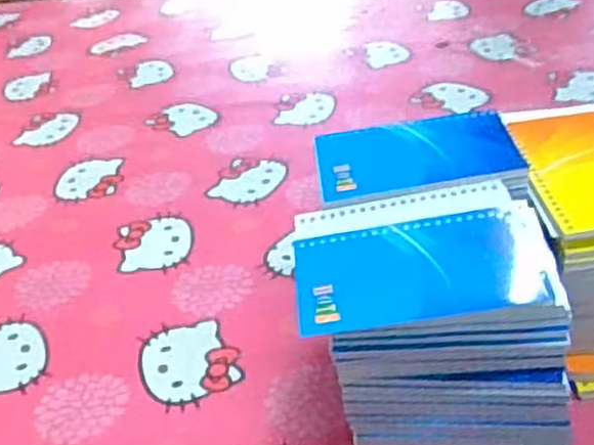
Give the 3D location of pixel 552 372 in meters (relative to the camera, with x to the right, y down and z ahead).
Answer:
(0.148, 0.087, 0.430)

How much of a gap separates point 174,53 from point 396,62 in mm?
324

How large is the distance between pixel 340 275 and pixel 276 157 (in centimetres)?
38.8

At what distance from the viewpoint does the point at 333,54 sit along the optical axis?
38.71 inches

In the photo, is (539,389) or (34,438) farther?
(34,438)

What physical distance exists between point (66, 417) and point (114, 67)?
616mm

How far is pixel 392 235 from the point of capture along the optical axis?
0.441m

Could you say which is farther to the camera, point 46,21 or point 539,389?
point 46,21

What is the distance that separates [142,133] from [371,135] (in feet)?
1.397

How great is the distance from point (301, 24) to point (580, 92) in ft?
1.433

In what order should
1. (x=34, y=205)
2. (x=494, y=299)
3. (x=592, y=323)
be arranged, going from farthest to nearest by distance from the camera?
(x=34, y=205) → (x=592, y=323) → (x=494, y=299)

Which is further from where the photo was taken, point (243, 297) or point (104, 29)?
point (104, 29)

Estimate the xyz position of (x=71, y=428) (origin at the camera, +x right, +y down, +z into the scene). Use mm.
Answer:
(-161, 147, 539)

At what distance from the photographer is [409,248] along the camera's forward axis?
1.417ft

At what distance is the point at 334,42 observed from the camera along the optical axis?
3.342ft

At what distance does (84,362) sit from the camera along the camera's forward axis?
588 mm

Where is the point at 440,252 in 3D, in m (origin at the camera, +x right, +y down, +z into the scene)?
(0.083, 0.017, 0.426)

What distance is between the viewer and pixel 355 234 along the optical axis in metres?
0.448

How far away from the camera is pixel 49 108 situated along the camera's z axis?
0.954 metres

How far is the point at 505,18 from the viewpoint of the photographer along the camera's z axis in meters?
1.017

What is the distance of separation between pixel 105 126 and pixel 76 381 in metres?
0.405

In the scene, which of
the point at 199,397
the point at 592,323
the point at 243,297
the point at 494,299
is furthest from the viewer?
the point at 243,297

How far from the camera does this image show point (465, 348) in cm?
42.1
